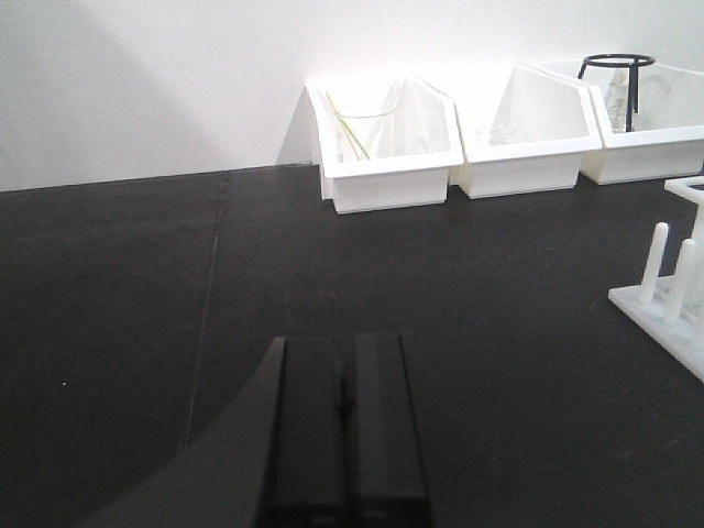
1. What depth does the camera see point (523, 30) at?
77.0 centimeters
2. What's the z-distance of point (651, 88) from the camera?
72.9 centimeters
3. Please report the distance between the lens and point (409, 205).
62.8 centimeters
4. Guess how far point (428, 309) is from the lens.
44.3 centimeters
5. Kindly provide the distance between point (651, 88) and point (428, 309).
51.7 centimeters
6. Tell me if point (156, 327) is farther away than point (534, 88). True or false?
False
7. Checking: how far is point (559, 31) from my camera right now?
77.8 centimeters
